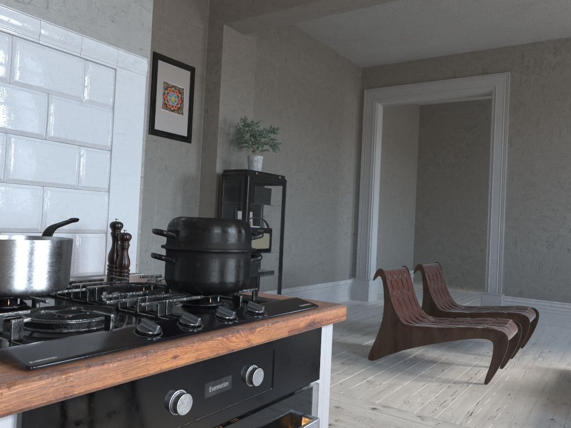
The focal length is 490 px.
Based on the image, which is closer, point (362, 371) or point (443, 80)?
point (362, 371)

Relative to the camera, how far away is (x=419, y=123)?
29.6ft

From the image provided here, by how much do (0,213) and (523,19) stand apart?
5.45 meters

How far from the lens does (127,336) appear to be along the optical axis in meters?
0.68

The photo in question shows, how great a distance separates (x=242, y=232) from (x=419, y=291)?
7.58m

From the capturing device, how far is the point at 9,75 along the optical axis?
1193 mm

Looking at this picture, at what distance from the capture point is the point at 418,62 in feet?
21.7

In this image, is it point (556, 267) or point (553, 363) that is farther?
point (556, 267)

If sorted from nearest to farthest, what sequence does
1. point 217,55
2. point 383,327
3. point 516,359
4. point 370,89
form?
point 383,327, point 516,359, point 217,55, point 370,89

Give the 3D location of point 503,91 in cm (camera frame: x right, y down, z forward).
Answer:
(237, -149, 597)

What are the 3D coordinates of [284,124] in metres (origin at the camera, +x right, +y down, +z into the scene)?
(-0.25, -1.01, 5.55)

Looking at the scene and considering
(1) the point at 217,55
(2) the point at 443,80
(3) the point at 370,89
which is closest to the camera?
(1) the point at 217,55

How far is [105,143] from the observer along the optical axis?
141cm

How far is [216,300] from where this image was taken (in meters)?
1.00

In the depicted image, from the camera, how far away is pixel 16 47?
1.20m

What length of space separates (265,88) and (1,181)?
14.0ft

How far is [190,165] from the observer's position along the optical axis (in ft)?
14.4

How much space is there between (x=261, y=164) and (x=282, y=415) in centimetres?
354

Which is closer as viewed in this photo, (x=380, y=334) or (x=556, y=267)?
(x=380, y=334)

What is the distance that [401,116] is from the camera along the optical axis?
8.35 metres

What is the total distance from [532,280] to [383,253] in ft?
8.47

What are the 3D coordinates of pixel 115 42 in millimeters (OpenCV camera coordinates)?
(-571, -514, 1475)

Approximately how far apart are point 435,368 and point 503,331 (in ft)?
1.96
